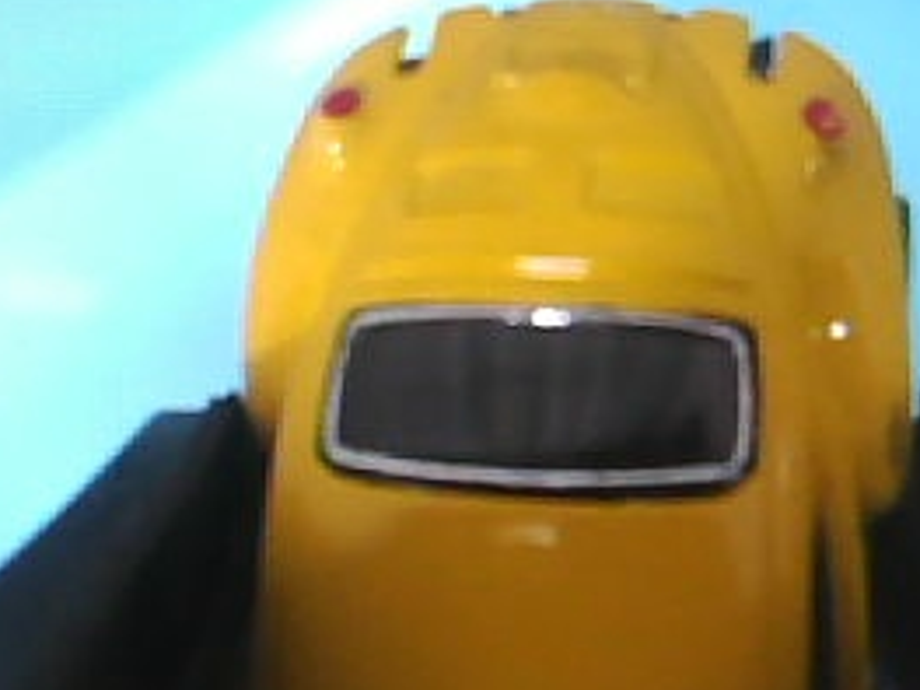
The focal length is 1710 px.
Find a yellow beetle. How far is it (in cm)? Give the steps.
Location: (582, 366)
Edges: (271, 520), (865, 520)
Apparent size = 865 − 271 = 594 px
True size ≈ 3.8 cm
Depth = focal length × true size / apparent size = 1710 × 3.8 / 594 = 10.9 cm
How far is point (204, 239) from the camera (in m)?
0.332
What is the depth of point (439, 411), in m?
0.105
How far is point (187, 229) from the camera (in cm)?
33.3
